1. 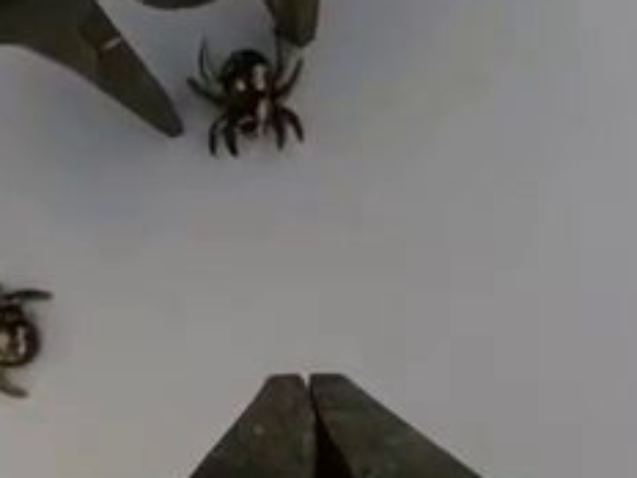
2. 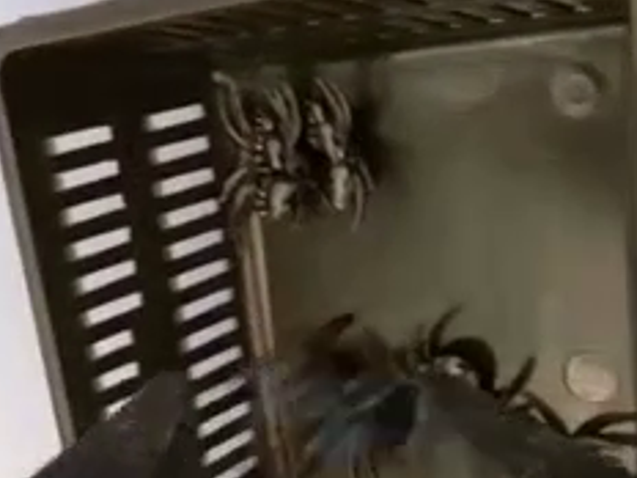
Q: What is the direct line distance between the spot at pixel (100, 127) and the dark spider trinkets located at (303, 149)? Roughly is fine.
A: 4cm.
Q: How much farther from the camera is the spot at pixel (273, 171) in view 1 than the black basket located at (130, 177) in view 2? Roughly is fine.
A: 4cm.
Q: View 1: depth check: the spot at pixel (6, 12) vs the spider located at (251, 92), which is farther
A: The spider located at (251, 92).
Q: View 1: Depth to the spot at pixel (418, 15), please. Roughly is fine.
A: 22cm.
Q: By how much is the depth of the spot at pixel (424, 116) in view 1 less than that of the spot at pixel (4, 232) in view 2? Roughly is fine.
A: 4cm.
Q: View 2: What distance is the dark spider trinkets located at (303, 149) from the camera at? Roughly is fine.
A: 18cm.
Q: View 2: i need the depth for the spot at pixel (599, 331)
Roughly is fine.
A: 17cm.
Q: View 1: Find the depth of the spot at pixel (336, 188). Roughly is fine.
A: 21cm.
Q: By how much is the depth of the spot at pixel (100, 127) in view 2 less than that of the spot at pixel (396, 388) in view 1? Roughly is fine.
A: 3cm.
